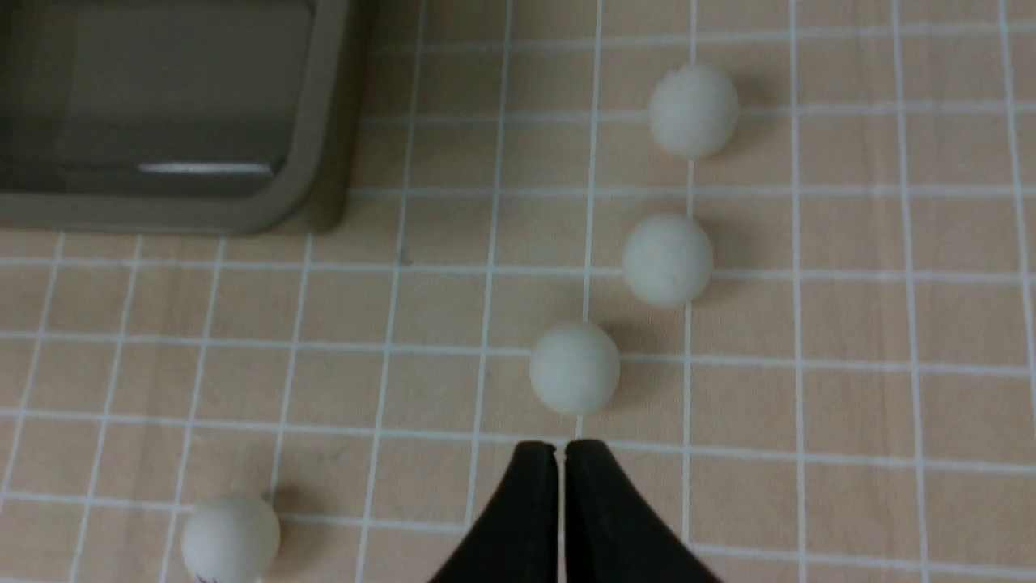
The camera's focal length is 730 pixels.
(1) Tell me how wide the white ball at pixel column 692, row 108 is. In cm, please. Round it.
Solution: It's about 4 cm across.
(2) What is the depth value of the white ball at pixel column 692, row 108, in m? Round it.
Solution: It's 0.32 m away.
